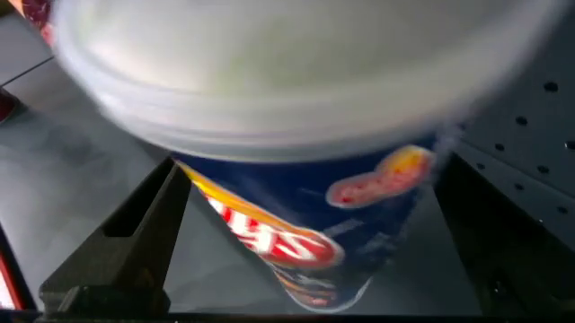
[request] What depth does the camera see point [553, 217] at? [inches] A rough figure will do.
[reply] 7 in.
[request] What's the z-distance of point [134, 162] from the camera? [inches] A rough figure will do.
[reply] 11 in.
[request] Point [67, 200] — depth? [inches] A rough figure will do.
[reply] 10 in.
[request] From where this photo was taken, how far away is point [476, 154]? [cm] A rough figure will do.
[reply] 19 cm.
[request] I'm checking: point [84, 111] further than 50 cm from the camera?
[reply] No.
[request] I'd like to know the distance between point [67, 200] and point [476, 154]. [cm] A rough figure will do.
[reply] 32 cm.
